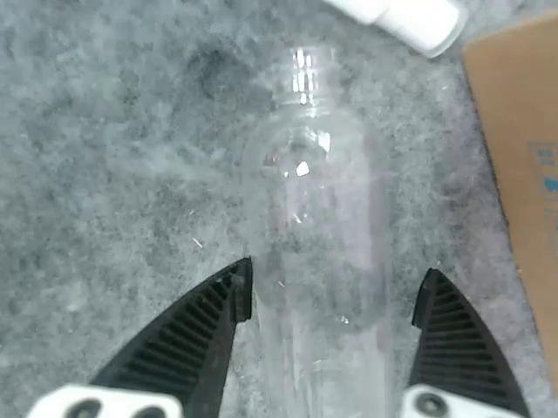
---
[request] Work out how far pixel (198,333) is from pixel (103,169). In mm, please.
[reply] 67
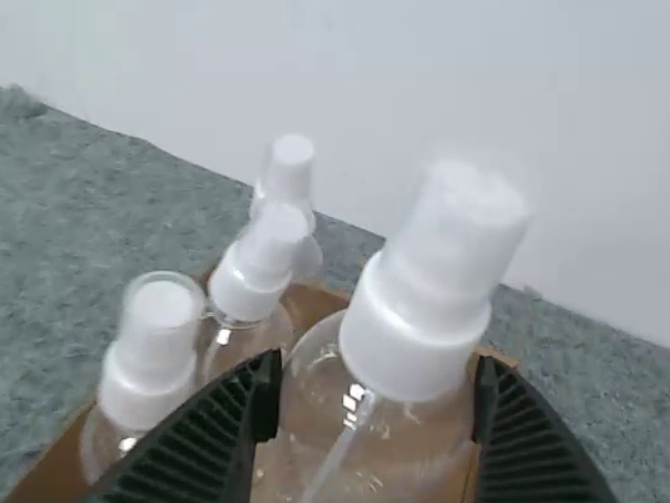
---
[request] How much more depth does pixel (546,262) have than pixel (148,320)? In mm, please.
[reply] 233
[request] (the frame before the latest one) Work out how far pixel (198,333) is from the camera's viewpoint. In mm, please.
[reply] 97
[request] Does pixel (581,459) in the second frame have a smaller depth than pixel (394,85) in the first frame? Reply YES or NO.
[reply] YES
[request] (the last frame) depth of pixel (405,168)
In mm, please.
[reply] 374
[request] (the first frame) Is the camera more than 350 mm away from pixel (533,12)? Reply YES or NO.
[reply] NO
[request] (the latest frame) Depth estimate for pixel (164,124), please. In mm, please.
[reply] 438
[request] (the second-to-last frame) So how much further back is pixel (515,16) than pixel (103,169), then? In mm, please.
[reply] 25
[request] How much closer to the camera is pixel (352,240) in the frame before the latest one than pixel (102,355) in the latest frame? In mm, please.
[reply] 164
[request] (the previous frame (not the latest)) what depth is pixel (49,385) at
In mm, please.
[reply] 136
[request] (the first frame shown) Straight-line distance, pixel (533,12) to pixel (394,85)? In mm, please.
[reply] 67
